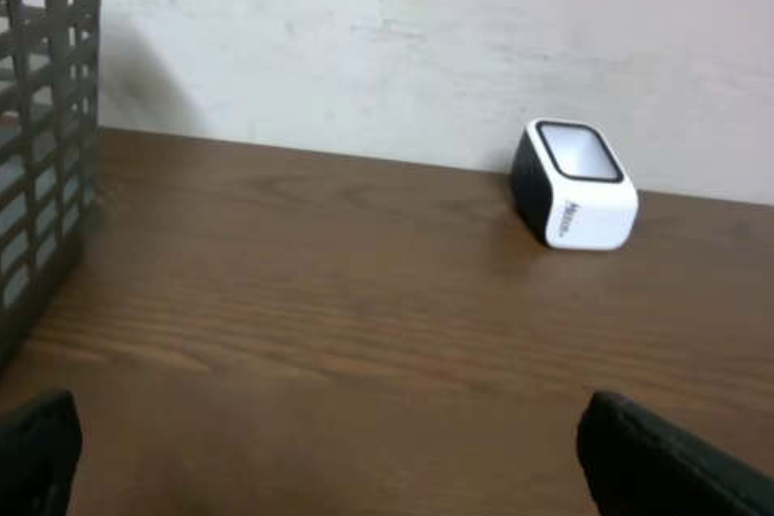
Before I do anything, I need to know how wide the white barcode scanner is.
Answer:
Probably around 113 mm.
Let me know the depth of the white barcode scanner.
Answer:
The depth is 470 mm.
